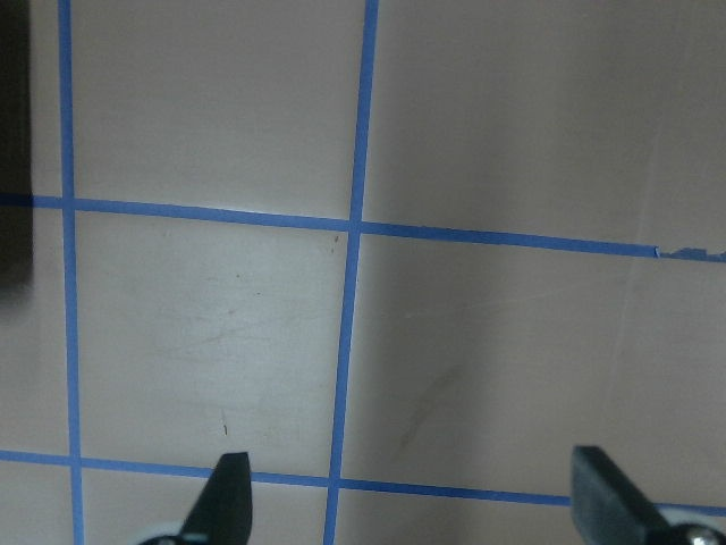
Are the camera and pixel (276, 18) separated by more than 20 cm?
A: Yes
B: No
A
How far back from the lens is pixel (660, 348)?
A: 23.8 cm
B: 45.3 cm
B
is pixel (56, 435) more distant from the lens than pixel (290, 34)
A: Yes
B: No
A
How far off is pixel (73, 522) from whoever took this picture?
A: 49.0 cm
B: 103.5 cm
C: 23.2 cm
A
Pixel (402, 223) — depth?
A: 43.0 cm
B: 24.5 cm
A
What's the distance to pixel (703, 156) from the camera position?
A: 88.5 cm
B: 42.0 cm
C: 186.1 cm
B
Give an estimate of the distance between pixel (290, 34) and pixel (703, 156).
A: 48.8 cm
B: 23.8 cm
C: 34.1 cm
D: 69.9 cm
C
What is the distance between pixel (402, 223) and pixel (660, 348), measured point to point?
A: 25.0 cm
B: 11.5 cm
A
